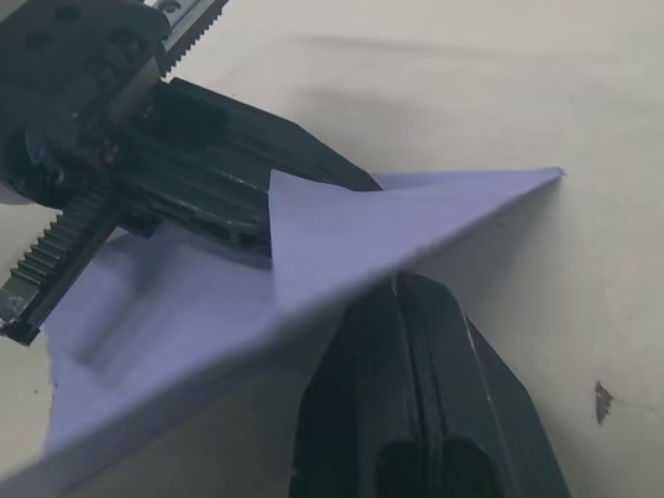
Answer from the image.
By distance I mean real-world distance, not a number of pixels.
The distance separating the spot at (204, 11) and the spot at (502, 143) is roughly eight centimetres.
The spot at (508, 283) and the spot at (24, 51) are eleven centimetres apart.
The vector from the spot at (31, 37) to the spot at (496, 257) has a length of ten centimetres.
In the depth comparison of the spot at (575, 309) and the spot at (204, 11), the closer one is the spot at (575, 309).
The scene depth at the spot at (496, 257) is ten centimetres.
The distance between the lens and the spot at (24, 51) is ten centimetres.
